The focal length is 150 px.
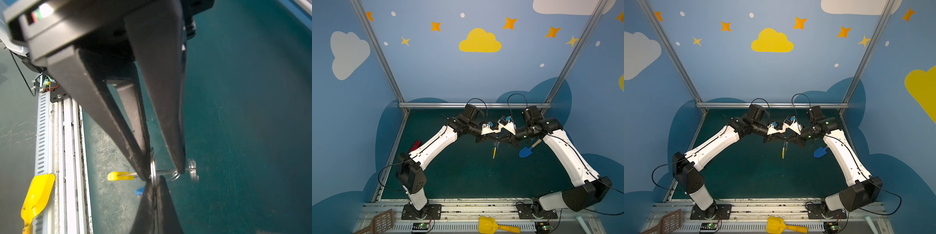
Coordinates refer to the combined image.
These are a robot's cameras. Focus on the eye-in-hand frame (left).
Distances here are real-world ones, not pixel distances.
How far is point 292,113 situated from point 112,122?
0.449 m

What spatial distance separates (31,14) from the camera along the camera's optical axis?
57 millimetres

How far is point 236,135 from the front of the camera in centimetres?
36.1

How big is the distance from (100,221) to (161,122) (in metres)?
0.374

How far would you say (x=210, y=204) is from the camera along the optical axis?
0.330 metres

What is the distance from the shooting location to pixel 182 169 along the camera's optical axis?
0.091m

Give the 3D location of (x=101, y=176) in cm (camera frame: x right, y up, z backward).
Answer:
(-13.8, -13.7, -37.8)

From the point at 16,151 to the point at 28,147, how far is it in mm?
39

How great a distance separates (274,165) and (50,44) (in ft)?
1.397

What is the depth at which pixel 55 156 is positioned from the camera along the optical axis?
408mm

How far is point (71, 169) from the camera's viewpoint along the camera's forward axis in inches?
15.43

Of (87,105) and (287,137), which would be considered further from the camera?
(287,137)

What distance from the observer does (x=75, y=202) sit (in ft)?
1.210

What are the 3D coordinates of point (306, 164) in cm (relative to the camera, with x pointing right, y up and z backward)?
(31.5, -9.1, -32.7)

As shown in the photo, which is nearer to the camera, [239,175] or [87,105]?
[87,105]

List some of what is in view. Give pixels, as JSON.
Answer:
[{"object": "keyring", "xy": [120, 175]}]

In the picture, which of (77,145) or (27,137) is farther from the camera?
(27,137)

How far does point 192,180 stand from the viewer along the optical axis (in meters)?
0.347
